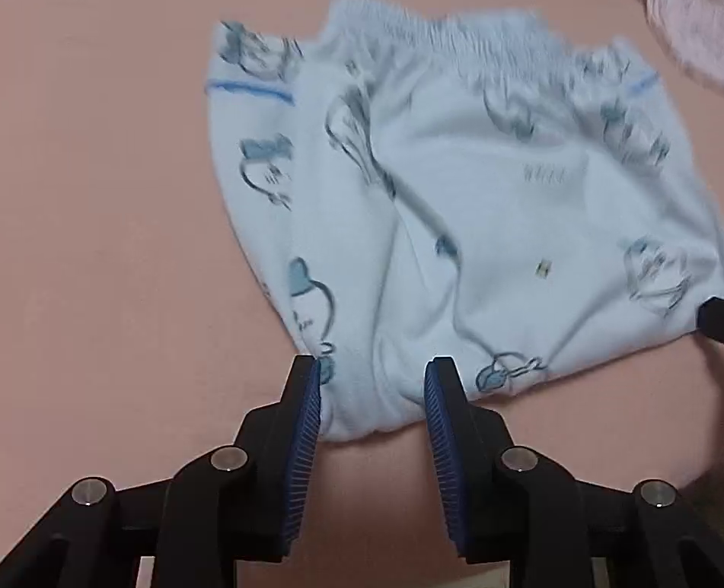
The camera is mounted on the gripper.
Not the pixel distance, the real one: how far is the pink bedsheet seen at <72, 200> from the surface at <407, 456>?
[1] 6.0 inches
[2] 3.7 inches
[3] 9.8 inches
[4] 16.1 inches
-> [1] 6.0 inches
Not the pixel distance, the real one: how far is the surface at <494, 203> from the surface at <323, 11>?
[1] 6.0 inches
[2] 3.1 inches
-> [1] 6.0 inches
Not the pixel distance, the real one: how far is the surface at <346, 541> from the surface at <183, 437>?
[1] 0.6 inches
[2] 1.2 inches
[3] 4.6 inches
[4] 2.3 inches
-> [4] 2.3 inches
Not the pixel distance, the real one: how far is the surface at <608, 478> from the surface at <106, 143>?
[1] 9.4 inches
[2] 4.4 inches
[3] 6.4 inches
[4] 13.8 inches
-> [1] 9.4 inches
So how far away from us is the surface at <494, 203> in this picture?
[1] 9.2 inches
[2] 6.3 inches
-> [2] 6.3 inches
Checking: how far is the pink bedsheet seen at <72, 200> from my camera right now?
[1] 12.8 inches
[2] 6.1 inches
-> [2] 6.1 inches
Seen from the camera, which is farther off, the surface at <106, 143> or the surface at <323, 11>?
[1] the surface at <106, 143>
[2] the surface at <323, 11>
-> [2] the surface at <323, 11>
